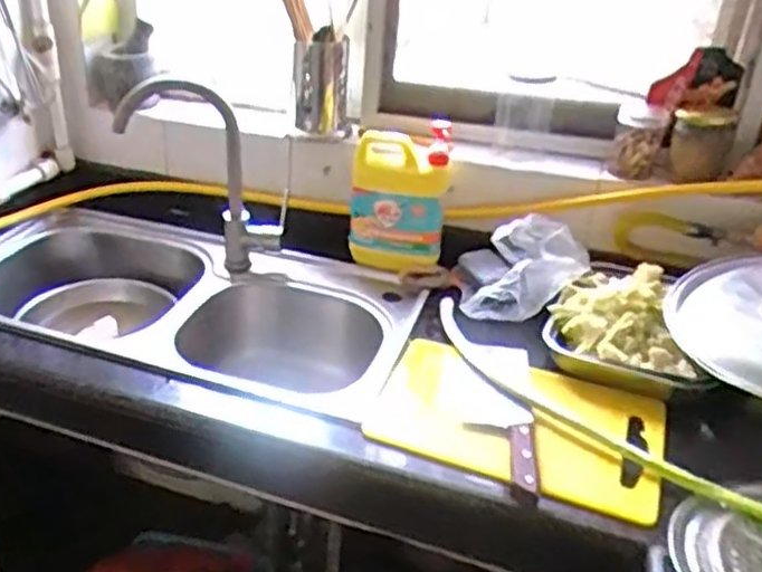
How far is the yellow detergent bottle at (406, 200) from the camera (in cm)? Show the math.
Edge pixels: (397, 132), (397, 272)
True span ≈ 21.7 cm
Apparent span = 272 - 132 = 140 px
Focal length ≈ 780 px
Depth = focal length * true span / apparent span = 780 * 21.7 / 140 = 120.9 cm
